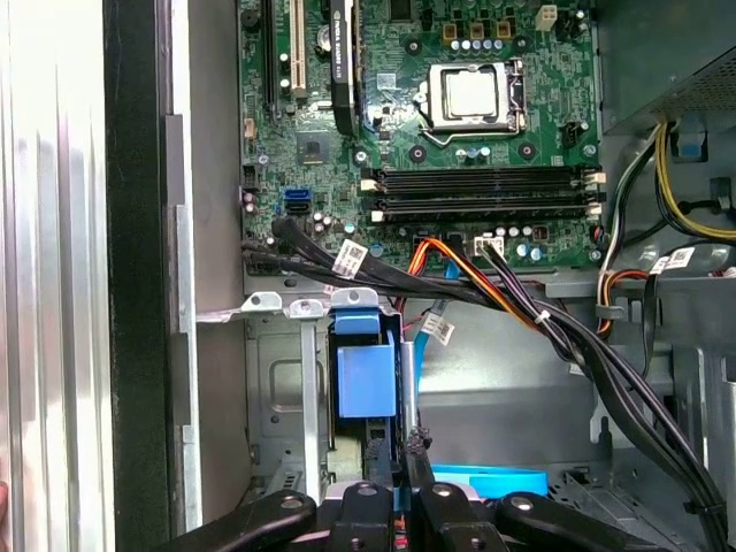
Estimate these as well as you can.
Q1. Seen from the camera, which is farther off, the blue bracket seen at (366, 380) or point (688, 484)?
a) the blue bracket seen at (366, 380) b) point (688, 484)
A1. b) point (688, 484)

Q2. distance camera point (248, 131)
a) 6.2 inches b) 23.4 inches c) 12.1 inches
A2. c) 12.1 inches

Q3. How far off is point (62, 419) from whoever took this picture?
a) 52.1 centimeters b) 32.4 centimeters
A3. b) 32.4 centimeters

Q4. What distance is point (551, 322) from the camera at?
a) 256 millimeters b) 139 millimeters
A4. a) 256 millimeters

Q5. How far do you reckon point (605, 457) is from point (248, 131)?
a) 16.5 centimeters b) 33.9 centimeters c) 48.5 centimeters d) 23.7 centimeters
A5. b) 33.9 centimeters

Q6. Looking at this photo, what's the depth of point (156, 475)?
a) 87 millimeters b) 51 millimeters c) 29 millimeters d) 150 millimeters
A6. d) 150 millimeters

